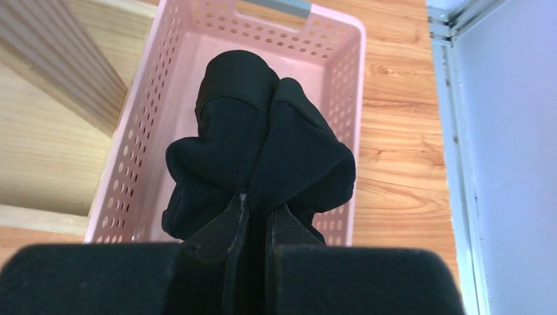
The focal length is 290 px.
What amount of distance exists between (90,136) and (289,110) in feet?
0.86

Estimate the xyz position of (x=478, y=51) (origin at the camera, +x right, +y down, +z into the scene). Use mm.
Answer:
(326, -173, 471)

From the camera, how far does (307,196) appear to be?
0.13 m

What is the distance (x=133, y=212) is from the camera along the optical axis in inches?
11.03

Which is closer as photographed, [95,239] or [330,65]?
[95,239]

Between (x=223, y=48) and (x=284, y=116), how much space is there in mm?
267

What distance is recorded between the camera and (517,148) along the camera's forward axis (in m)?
0.40

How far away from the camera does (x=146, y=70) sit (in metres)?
0.25

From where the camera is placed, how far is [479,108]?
1.506ft

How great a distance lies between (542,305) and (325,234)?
0.30 m

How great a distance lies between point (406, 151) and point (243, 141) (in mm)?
322

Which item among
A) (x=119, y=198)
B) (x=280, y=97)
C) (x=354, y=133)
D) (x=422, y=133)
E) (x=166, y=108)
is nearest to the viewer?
(x=280, y=97)

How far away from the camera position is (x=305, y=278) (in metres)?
0.03

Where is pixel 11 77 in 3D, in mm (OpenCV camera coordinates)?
(-276, -83, 292)

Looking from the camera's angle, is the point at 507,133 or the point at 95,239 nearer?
the point at 95,239

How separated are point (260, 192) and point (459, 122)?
45.1 centimetres

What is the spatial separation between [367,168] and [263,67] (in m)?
0.26

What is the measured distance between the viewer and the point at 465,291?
1.285ft

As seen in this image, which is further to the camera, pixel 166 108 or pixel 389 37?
pixel 389 37

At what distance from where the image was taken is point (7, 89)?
0.944 ft

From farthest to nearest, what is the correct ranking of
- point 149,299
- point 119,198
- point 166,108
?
point 166,108 → point 119,198 → point 149,299

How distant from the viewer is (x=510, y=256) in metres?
0.40

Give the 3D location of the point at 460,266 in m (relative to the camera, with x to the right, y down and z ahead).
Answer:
(0.248, 0.148, 0.394)
